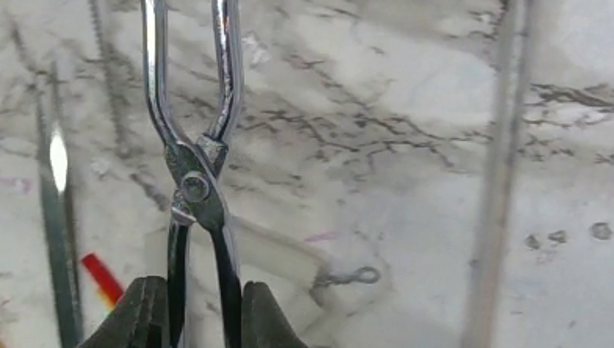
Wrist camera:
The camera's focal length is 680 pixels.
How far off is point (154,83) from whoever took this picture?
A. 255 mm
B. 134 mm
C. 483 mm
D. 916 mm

B

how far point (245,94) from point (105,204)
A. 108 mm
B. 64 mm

B

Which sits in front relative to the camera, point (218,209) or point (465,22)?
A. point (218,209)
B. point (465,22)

A

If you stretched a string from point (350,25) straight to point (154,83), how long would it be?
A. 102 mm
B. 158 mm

A

